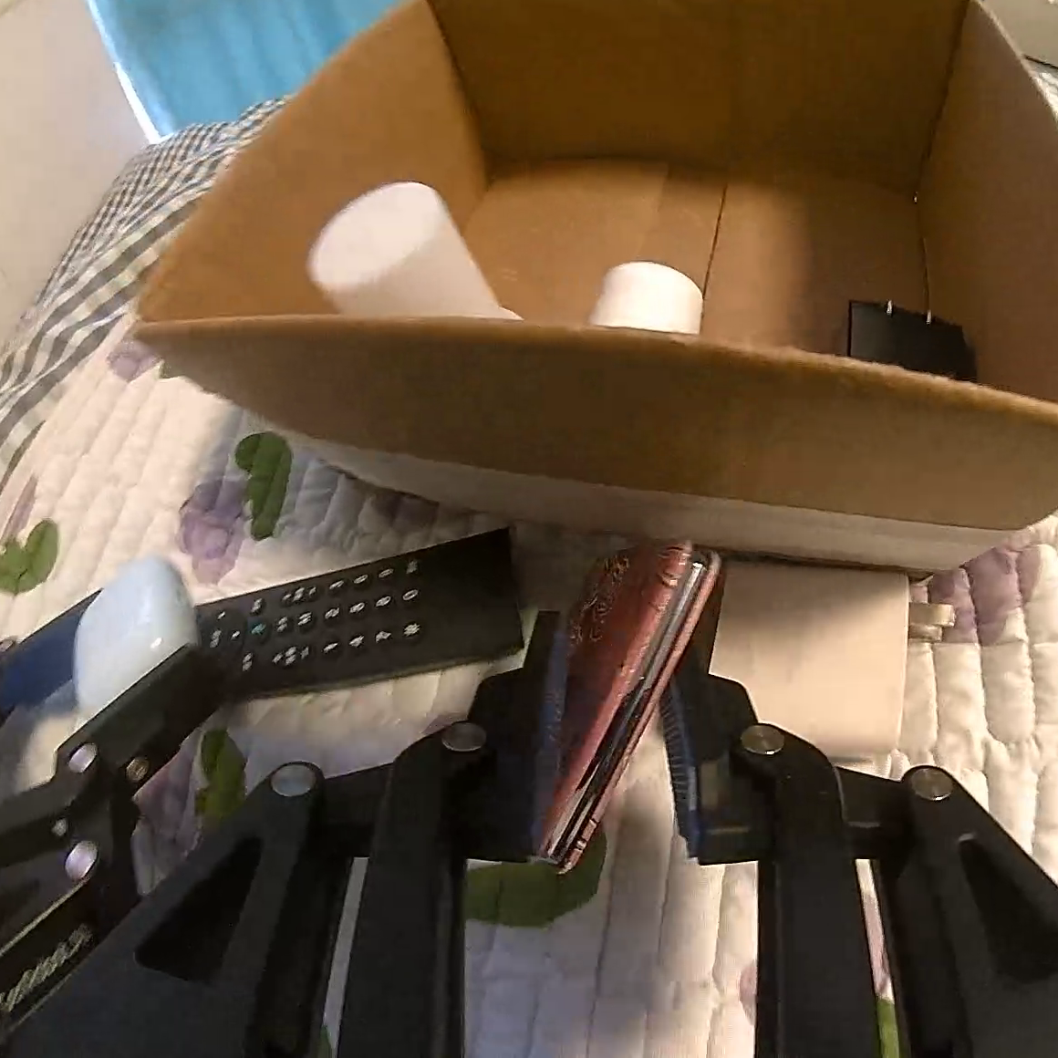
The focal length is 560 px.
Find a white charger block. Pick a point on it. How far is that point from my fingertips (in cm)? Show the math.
Where the fingertips would meet: pixel (615, 640), depth ~ 12.9 cm
White charger block: pixel (639, 294), depth ~ 16.8 cm
Ahead = object depth - fingertip depth = 16.8 - 12.9 = 3.9 cm
Right of the fingertips ~ 0.8 cm
Down from the fingertips ~ -9.6 cm
Straight-line distance = sqrt(ahead**2 + right**2 + down**2) = sqrt(3.9**2 + 0.8**2 + (-9.6)**2) = 10.4 cm
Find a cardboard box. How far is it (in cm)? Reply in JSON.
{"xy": [812, 138], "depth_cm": 20.1}
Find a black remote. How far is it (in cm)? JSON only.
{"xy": [431, 606], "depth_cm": 15.6}
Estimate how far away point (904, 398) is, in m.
0.065
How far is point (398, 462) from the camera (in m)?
0.136
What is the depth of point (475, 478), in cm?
13.1
